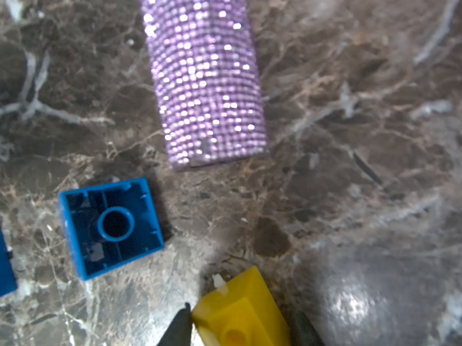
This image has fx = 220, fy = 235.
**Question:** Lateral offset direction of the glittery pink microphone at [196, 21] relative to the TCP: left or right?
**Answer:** left

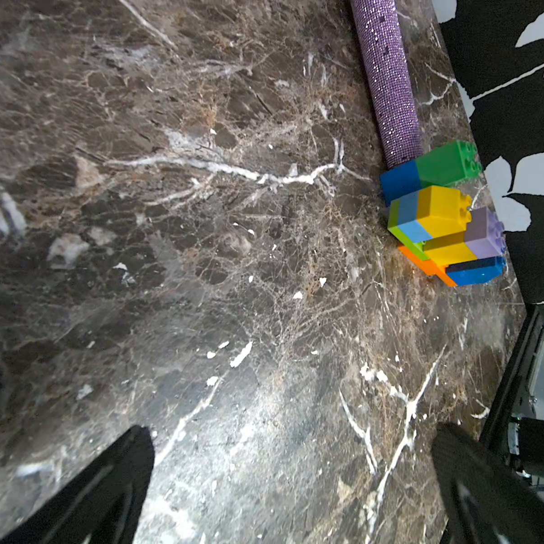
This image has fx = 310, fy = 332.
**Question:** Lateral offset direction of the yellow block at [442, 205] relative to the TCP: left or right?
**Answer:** right

